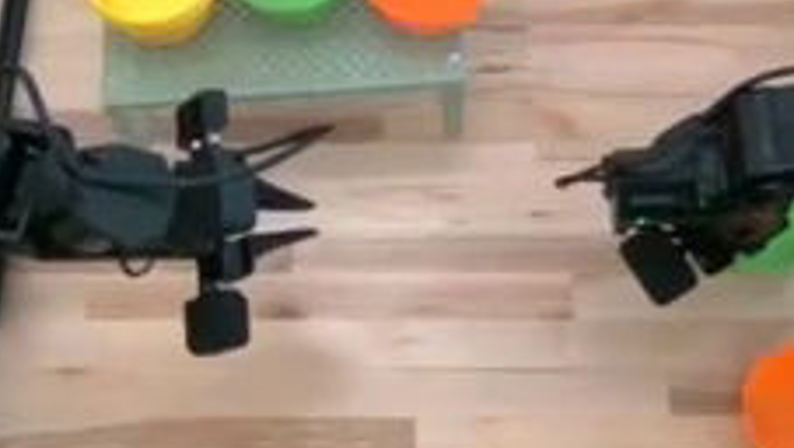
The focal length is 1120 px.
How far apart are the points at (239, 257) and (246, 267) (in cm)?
0.9
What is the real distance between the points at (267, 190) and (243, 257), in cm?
5.7
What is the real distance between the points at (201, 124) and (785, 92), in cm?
40.5
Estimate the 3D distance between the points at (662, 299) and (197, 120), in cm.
39.7
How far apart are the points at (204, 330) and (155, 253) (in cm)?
6.2
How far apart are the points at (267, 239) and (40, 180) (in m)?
0.18
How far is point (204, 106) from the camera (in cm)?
79.8
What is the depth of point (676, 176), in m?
0.80
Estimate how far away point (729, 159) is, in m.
0.76
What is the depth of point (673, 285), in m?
0.90
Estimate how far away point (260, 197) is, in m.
0.82
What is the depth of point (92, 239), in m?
0.68
